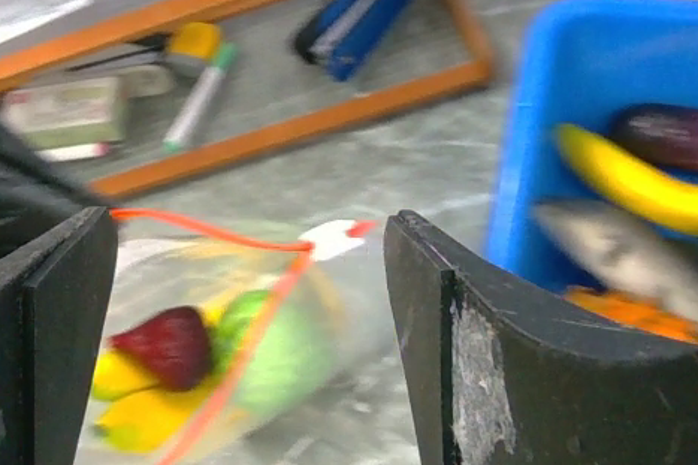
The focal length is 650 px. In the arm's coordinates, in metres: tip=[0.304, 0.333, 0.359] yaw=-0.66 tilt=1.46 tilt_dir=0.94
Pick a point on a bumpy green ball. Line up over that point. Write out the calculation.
Bumpy green ball: at (295, 355)
Where the gripper would land: (391, 450)
Offset right in the picture ≈ -0.045 m
Offset up in the picture ≈ 0.041 m
Picture right, in the arm's axes = (cos(yaw), sin(yaw)) = (cos(-0.66), sin(-0.66)) = (0.790, -0.613)
Picture up, in the arm's axes = (-sin(yaw), cos(yaw)) = (0.613, 0.790)
Move = offset right × picture right + offset up × picture up = -0.045 × (0.790, -0.613) + 0.041 × (0.613, 0.790) = (-0.010, 0.060) m
Target = tip + move = (0.304, 0.333) + (-0.010, 0.060) = (0.294, 0.393) m
Length of the move = √((-0.010)² + 0.060²) = 0.061 m
Lined up before moving (within 0.02 m)? 0.061 ≥ 0.02, so no
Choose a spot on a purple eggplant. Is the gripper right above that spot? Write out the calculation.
Purple eggplant: at (691, 138)
Where the gripper would land: (391, 450)
Offset right in the picture ≈ 0.223 m
Offset up in the picture ≈ 0.176 m
Picture right, in the arm's axes = (cos(yaw), sin(yaw)) = (cos(-0.66), sin(-0.66)) = (0.790, -0.613)
Picture up, in the arm's axes = (-sin(yaw), cos(yaw)) = (0.613, 0.790)
Move = offset right × picture right + offset up × picture up = 0.223 × (0.790, -0.613) + 0.176 × (0.613, 0.790) = (0.284, 0.002) m
Target = tip + move = (0.304, 0.333) + (0.284, 0.002) = (0.588, 0.335) m
Length of the move = √(0.284² + 0.002²) = 0.284 m
Lined up (within 0.02 m)? 0.284 ≥ 0.02, so no
